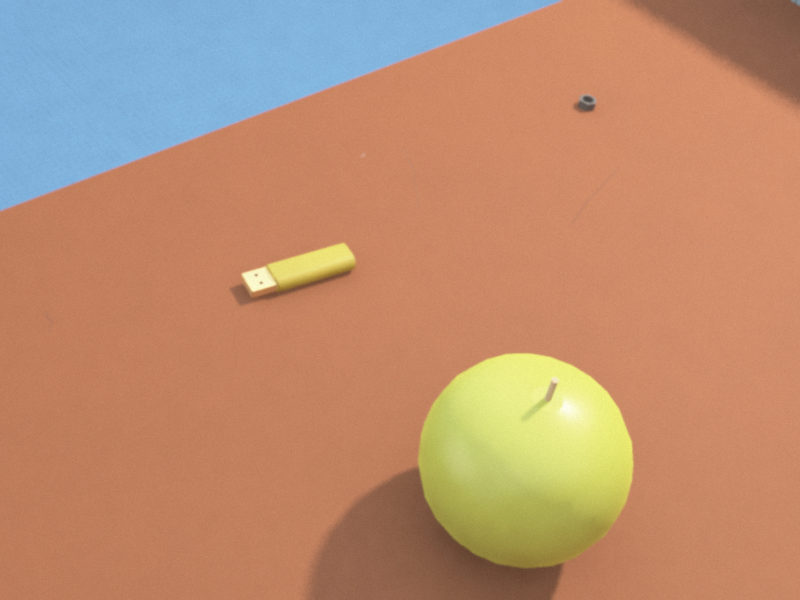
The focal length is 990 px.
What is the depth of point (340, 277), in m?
0.460
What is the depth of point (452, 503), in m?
0.334
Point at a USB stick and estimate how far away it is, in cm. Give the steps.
Position in the image: (299, 270)
Endpoints: (245, 286), (352, 255)
Size in the image = √((352 − 245)² + (286 − 255)²) = 111 px
Physical size ≈ 5.2 cm
Depth = focal length × physical size ÷ size in the image = 990 × 5.2 ÷ 111 = 46.4 cm
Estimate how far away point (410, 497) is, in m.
0.382
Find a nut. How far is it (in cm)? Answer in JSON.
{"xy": [587, 102], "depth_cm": 58.0}
